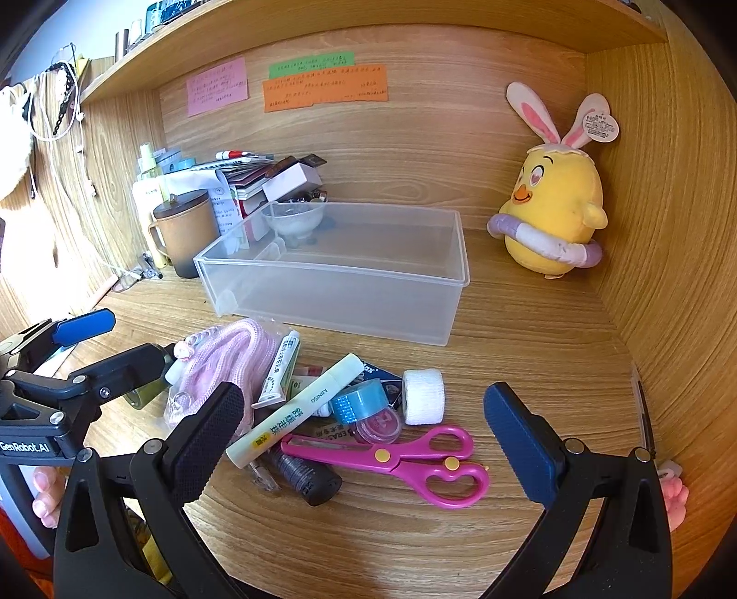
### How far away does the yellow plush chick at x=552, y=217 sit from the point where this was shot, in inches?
Maybe 10.2 in.

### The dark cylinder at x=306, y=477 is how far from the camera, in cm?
I'd say 13.9 cm.

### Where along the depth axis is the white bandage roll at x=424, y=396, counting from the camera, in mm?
Roughly 173 mm from the viewpoint.

